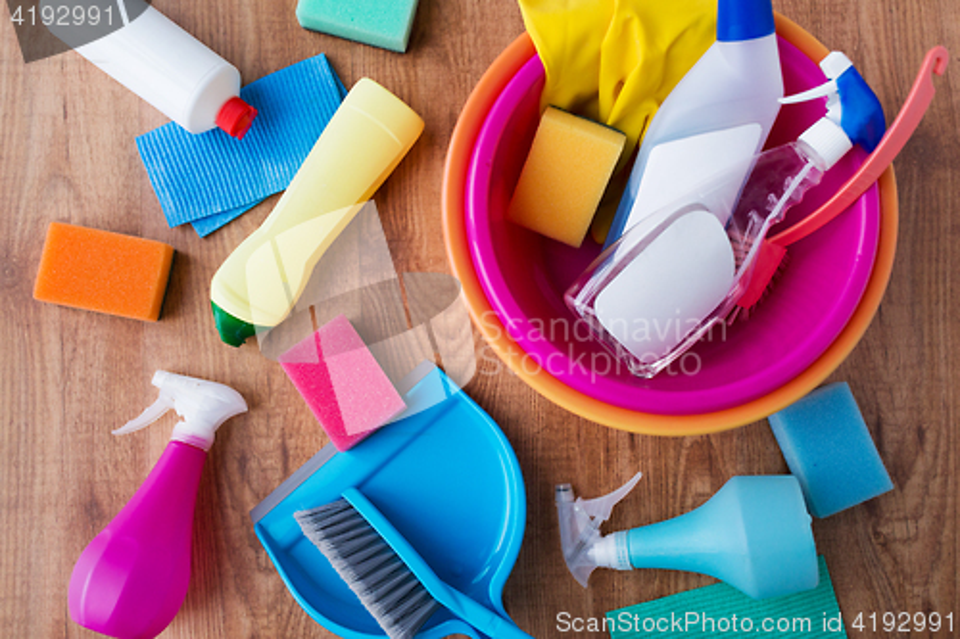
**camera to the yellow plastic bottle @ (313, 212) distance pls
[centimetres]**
55.7 cm

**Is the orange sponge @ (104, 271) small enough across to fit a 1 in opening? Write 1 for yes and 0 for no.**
0

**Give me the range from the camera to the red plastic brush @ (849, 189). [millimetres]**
460 mm

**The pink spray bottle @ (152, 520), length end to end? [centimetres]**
20.4 cm

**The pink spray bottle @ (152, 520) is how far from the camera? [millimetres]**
562 mm

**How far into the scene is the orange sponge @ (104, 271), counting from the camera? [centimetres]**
58.0 cm

